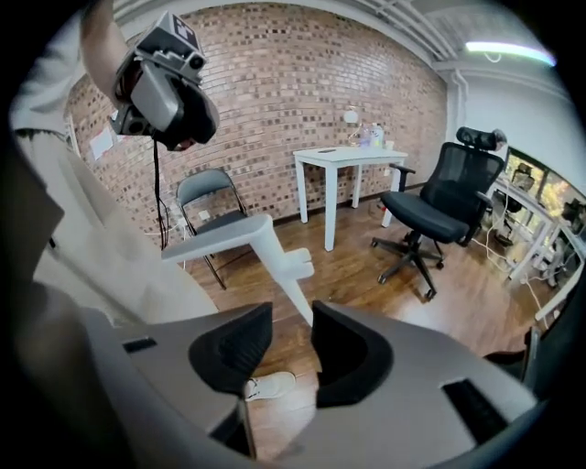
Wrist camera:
| the surface at x=246, y=258 depth | 122 cm |
| sensor-to-surface at x=319, y=206 distance | 164 cm |
| the surface at x=274, y=213/the surface at x=412, y=170 farther from lens | the surface at x=274, y=213 |
| the surface at x=207, y=166 range from camera | 102 cm |
